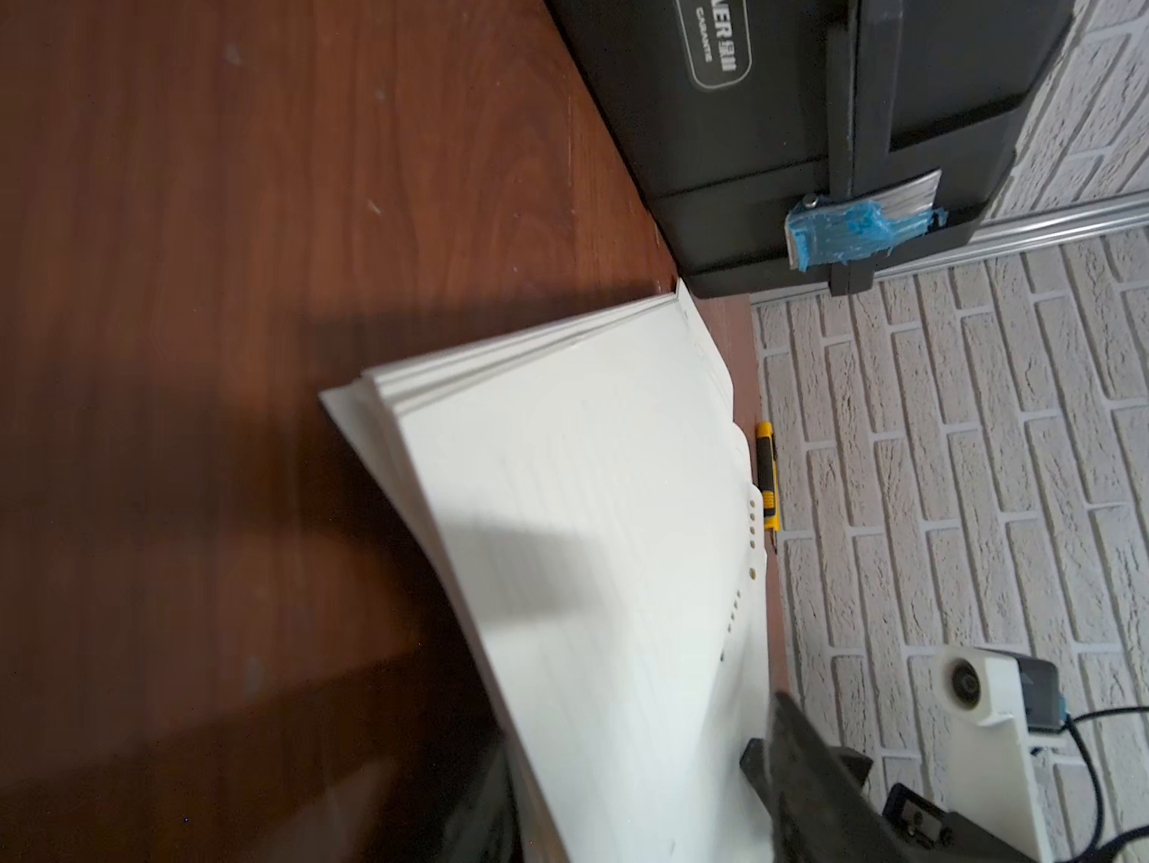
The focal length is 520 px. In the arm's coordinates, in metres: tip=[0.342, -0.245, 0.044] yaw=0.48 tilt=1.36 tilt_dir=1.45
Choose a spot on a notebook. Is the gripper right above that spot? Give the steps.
Notebook: pixel (554, 449)
Going straight down, the gripper lands at: (495, 709)
Gap right in the image ≈ -0.004 m
Gap up in the image ≈ 0.051 m
Image right, in the arm's axes = (cos(yaw), sin(yaw)) = (cos(0.48), sin(0.48)) = (0.887, 0.462)
Image up, in the arm's axes = (-sin(yaw), cos(yaw)) = (-0.462, 0.887)
Move = gap right · image right + gap up · image up = -0.004 · (0.887, 0.462) + 0.051 · (-0.462, 0.887) = (-0.027, 0.043) m
Target = tip + move = (0.342, -0.245) + (-0.027, 0.043) = (0.315, -0.202) m
Length of the move = √((-0.027)² + 0.043²) = 0.051 m
Lined up (within 0.02 m)? 0.051 ≥ 0.02, so no
